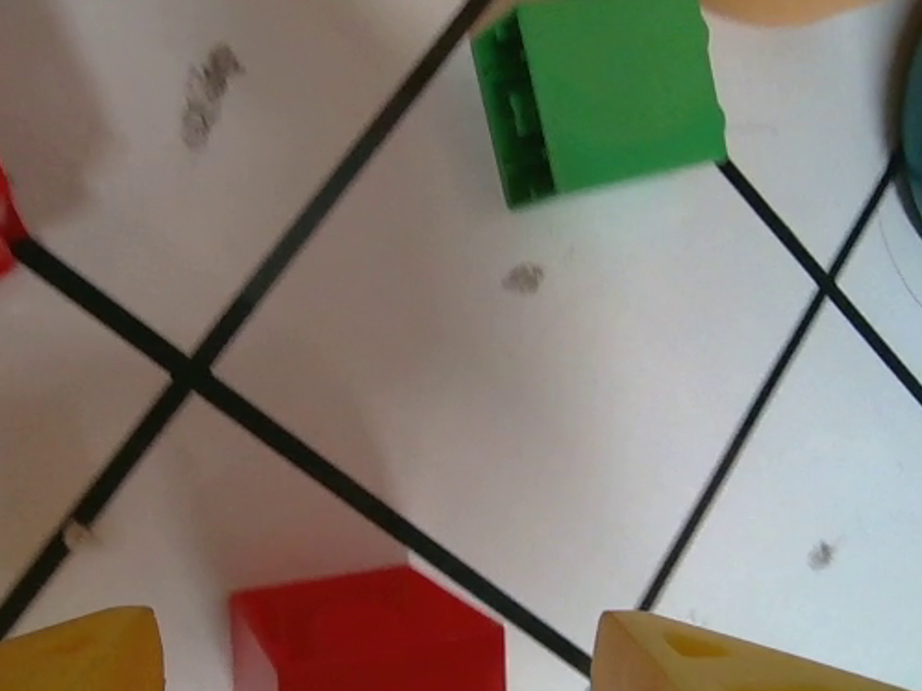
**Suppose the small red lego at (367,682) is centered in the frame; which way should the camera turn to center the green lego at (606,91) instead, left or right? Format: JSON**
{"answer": "right"}

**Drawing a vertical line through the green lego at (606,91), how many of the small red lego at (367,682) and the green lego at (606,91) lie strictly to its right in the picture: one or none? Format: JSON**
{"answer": "none"}

